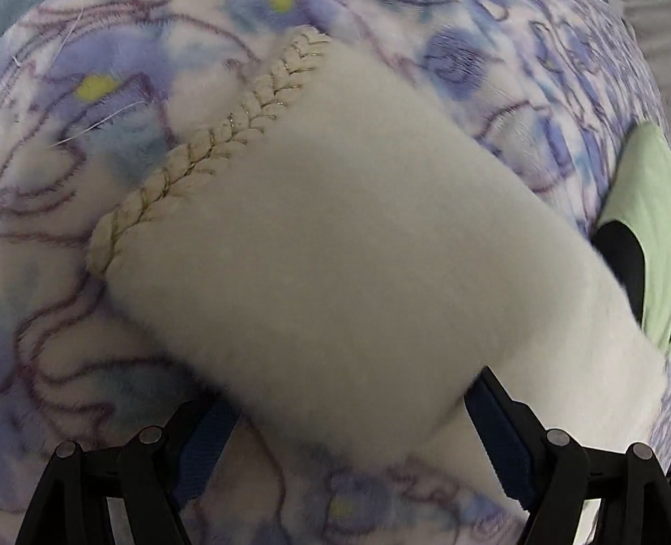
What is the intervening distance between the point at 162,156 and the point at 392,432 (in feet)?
0.398

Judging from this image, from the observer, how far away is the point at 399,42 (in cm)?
12.6

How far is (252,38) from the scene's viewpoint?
0.098 m

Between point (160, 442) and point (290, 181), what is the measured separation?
8.3 centimetres

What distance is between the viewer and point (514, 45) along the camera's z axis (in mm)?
164

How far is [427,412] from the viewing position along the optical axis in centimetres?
10.9

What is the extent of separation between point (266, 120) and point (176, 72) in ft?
0.122

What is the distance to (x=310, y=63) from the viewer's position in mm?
107

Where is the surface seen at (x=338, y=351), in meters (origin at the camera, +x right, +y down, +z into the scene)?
(0.001, 0.024, 0.098)

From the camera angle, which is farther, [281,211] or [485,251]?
[485,251]

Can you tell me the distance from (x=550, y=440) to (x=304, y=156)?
11.0 centimetres

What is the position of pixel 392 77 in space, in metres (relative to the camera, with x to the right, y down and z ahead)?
(0.024, -0.084, 0.122)

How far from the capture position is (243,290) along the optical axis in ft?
0.298

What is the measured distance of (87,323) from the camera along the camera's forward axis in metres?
0.079

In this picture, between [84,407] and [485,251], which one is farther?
[485,251]

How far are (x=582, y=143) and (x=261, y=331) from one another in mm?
269

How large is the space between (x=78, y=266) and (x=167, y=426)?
54mm

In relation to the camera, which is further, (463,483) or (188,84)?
(463,483)

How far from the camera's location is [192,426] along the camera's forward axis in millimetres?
75

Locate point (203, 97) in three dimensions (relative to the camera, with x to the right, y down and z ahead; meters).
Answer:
(-0.044, -0.057, 0.091)

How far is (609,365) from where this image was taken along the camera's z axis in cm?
16.7
